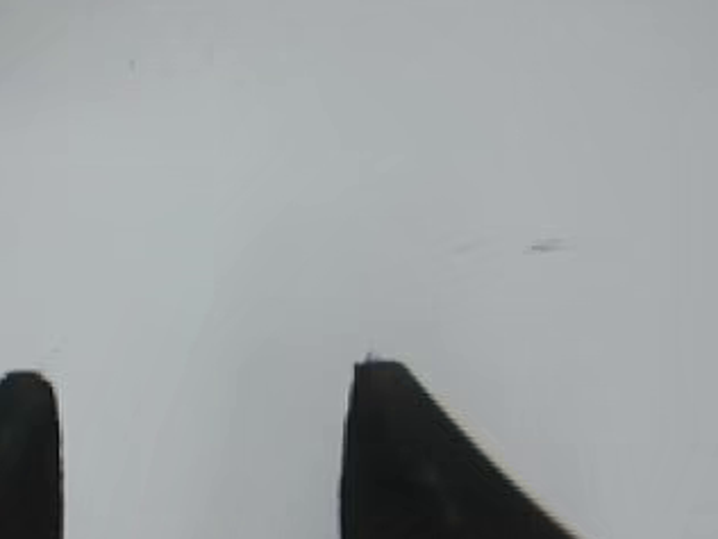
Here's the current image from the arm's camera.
**What's the range from the camera to the point at [169, 321]? (Unit: centimetres) No need to be exact. Leave out the unit.**
37

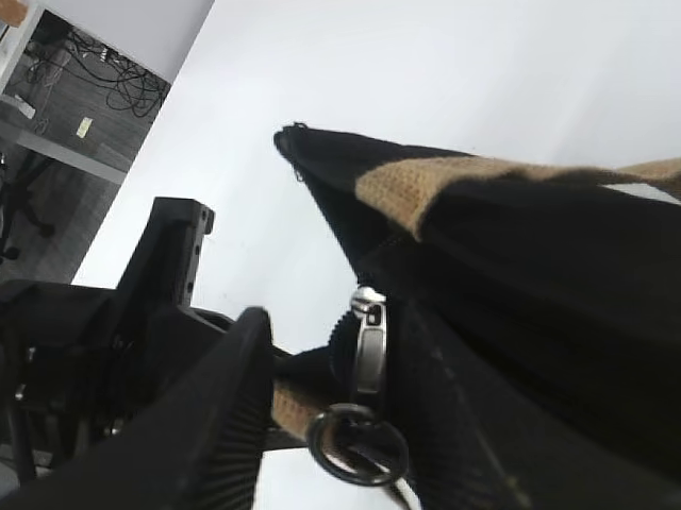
**What's the range from the camera to the point at [258, 117]? (Unit: centimetres) No need to be exact. Leave out the unit.**
47

